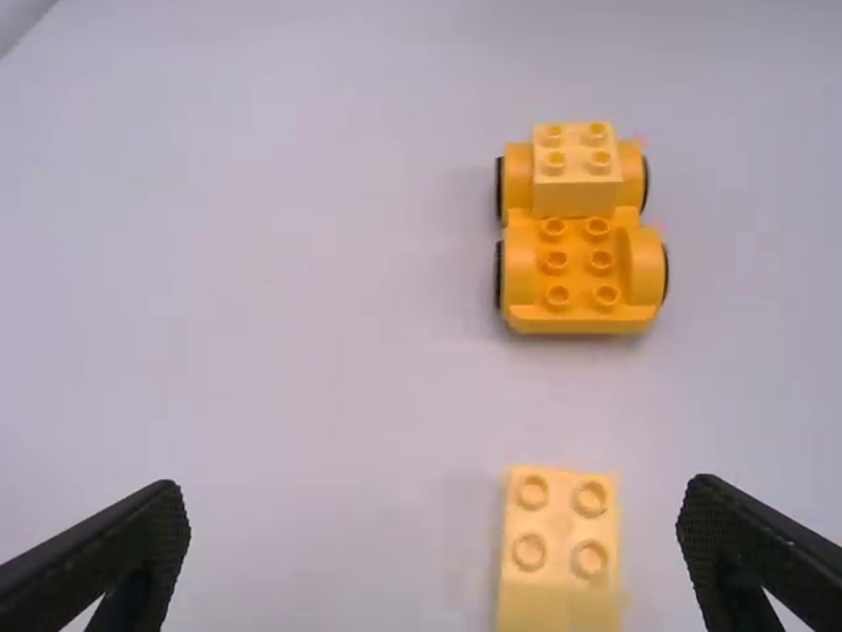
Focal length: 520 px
Question: Distance and direction, both horizontal and vertical, from the gripper's aim to the lighter yellow block at (575, 173)? Tell me briefly.
Answer: Jog 5.3cm right and 3.8cm up.

Question: Where along the depth axis is the loose block at (559, 545), counting from the camera? Tell me briefly.
Answer: That's 13.9cm.

Question: wrist camera: gripper needs up or down to point at the loose block at (559, 545)? Tell me briefly.
Answer: Go down.

Question: How much approach distance remains between the fingertips and the lighter yellow block at (575, 173)? Tell me briefly.
Answer: 12.4cm in the pointing direction.

Question: need to line the fingers up with the loose block at (559, 545), which way, left or right? Tell me briefly.
Answer: Right, that's it.

